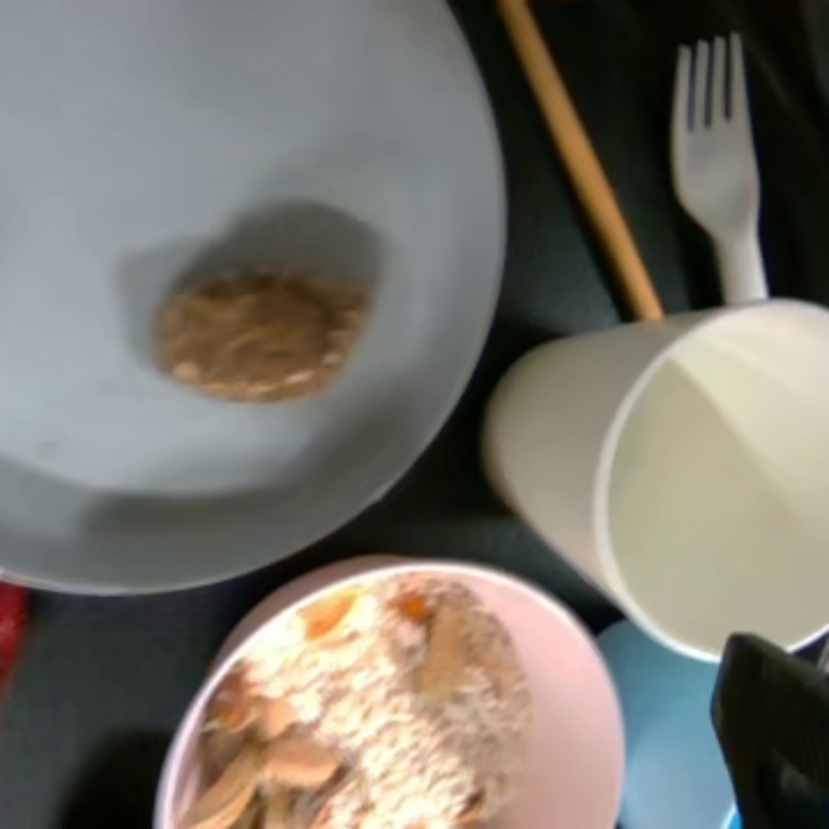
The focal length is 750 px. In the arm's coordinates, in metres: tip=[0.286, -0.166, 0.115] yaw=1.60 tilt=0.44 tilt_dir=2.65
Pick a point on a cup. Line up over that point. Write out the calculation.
Cup: pixel (703, 434)
Going straight down, the gripper lands at: (261, 503)
Error right in the picture ≈ 0.113 m
Error up in the picture ≈ 0.022 m
Picture right, in the arm's axes = (cos(yaw), sin(yaw)) = (cos(1.60), sin(1.60)) = (-0.029, 1.000)
Picture up, in the arm's axes = (-sin(yaw), cos(yaw)) = (-1.000, -0.029)
Move = error right × picture right + error up × picture up = 0.113 × (-0.029, 1.000) + 0.022 × (-1.000, -0.029) = (-0.025, 0.112) m
New position = tip + move = (0.286, -0.166) + (-0.025, 0.112) = (0.261, -0.054) m
Length of the move = √((-0.025)² + 0.112²) = 0.115 m
Lined up already (within 0.02 m)? 0.115 ≥ 0.02, so no
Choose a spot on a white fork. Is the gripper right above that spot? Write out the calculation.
White fork: pixel (717, 183)
Going straight down, the gripper lands at: (261, 503)
Error right in the picture ≈ 0.141 m
Error up in the picture ≈ 0.096 m
Picture right, in the arm's axes = (cos(yaw), sin(yaw)) = (cos(1.60), sin(1.60)) = (-0.029, 1.000)
Picture up, in the arm's axes = (-sin(yaw), cos(yaw)) = (-1.000, -0.029)
Move = error right × picture right + error up × picture up = 0.141 × (-0.029, 1.000) + 0.096 × (-1.000, -0.029) = (-0.100, 0.138) m
New position = tip + move = (0.286, -0.166) + (-0.100, 0.138) = (0.186, -0.028) m
Length of the move = √((-0.100)² + 0.138²) = 0.170 m
Lined up (within 0.02 m)? 0.170 ≥ 0.02, so no
